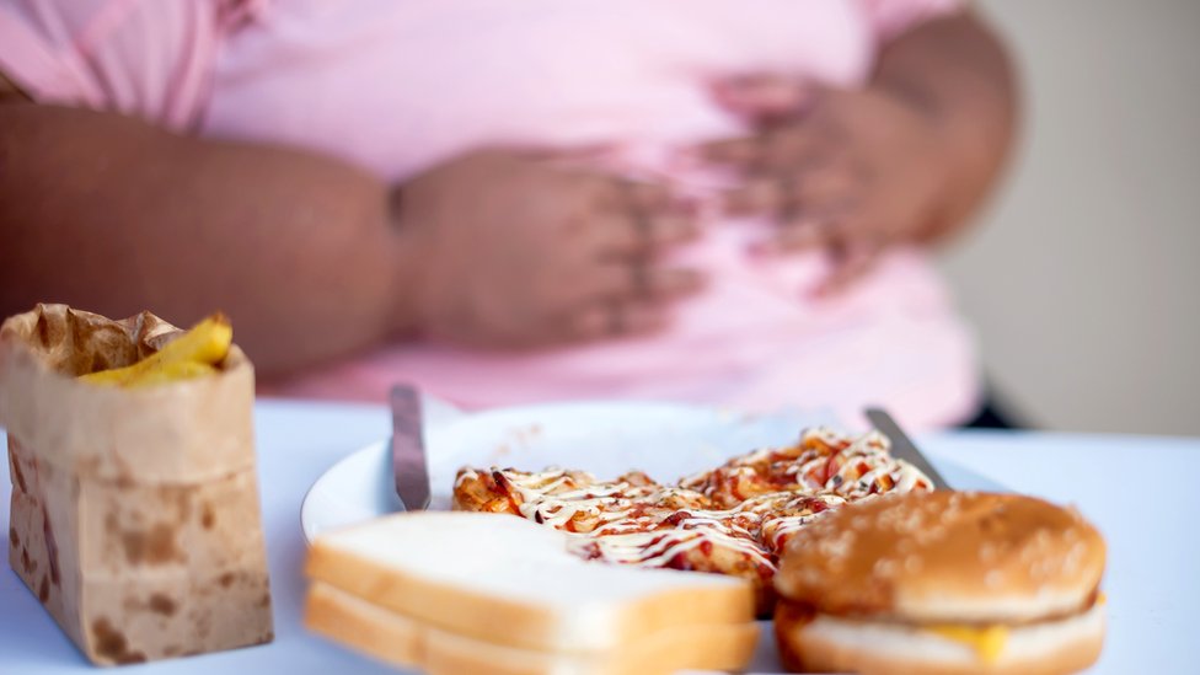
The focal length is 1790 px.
distance the sesame seed bun at (947, 560) to the french fry at (175, 358) (centimetres):
25
depth to the slice of white bread at (518, 585) (centimetres):
53
camera depth of the sesame seed bun at (947, 560) (centimetres):
55
distance the knife at (410, 449) to the slice of white bread at (518, 585) (centimetres):
21
sensor-to-knife at (410, 449) distance (centimetres):
73
deeper of the french fry at (175, 358) and the spot at (32, 122):
spot at (32, 122)
nearer of the spot at (124, 95) and the spot at (198, 410):
spot at (198, 410)
